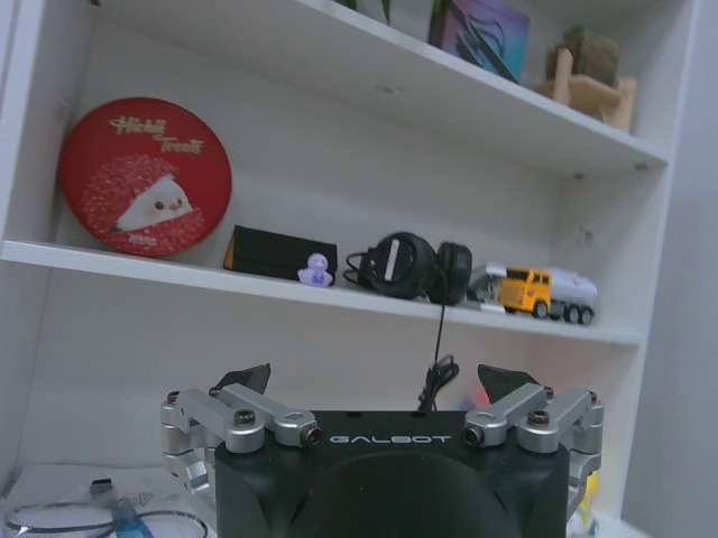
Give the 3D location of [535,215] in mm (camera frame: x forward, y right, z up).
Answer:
(991, 408, 127)

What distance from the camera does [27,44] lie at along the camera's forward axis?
0.399 m

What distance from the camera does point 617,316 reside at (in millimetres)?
848

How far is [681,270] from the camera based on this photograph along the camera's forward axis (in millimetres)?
1137

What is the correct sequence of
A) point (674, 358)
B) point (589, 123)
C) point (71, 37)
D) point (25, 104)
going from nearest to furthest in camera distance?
point (25, 104) → point (71, 37) → point (589, 123) → point (674, 358)

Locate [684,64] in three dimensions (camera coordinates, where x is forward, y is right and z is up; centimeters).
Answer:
(81.3, 61.4, 38.8)

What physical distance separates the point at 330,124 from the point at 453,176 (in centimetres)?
27.9

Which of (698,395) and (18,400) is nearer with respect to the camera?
(18,400)

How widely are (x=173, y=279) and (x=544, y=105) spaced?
0.591 meters

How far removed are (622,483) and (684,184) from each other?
0.810 metres

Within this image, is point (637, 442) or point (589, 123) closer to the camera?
point (589, 123)

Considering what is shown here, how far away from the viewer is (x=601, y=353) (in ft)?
2.851

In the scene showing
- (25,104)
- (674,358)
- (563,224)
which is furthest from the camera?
(674,358)

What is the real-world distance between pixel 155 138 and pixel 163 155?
0.024m

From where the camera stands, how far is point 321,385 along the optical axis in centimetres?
80.3

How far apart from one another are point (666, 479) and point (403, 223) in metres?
0.976

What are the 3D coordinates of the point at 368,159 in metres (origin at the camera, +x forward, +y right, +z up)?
(0.811, 0.024, 0.208)

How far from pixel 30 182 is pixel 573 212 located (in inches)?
38.48

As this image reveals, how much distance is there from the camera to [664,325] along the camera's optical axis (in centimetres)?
115.9

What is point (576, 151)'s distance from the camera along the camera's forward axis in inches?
32.55

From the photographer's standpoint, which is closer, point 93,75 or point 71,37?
point 71,37

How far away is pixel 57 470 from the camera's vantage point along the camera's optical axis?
61.6cm

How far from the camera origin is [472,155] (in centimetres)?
90.9
